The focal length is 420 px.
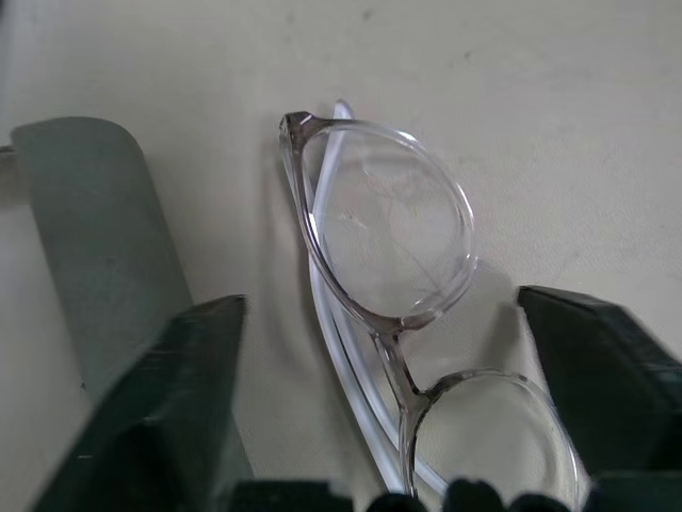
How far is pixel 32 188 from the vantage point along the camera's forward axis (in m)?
0.10

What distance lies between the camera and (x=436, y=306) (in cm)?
11.2

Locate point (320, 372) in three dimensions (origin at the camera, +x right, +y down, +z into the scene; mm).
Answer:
(-5, 29, 105)

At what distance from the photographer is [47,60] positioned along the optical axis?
4.84 inches

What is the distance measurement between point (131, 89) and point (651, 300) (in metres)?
0.16

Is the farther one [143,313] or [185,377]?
[143,313]

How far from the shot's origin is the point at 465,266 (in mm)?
117

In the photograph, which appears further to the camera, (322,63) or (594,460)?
(322,63)

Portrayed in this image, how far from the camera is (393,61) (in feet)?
0.43

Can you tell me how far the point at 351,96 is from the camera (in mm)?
128

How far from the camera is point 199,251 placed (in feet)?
0.37

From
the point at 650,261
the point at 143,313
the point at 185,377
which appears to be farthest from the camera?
the point at 650,261

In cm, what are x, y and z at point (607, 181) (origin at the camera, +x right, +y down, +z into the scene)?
(8.0, -2.3, 12.4)

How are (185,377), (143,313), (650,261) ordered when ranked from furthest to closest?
(650,261) → (143,313) → (185,377)

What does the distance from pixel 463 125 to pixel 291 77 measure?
0.178ft

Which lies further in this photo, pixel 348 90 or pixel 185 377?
pixel 348 90

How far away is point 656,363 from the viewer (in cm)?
6.4

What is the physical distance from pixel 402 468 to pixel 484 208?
0.242ft

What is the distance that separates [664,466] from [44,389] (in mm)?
126

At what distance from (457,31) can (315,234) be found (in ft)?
0.28

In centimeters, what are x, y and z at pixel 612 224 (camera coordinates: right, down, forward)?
(7.9, -1.0, 12.2)

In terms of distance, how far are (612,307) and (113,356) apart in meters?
0.10

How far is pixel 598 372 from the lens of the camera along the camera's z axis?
0.240 ft
